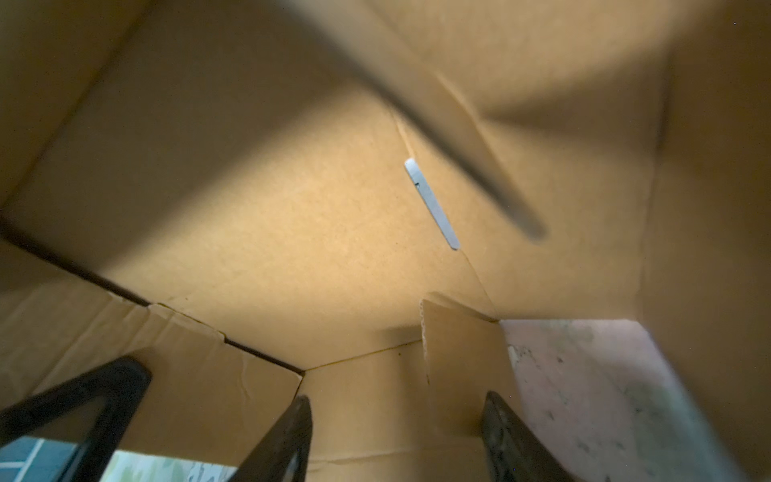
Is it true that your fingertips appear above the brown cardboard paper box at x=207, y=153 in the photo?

No.

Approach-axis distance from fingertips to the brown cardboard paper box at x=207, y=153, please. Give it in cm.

1.5 centimetres.

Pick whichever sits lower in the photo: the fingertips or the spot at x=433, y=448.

The spot at x=433, y=448.

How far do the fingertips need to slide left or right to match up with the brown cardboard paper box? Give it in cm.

4.8 centimetres to the left.

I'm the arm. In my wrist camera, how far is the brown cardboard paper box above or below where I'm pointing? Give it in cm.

7.7 centimetres up.

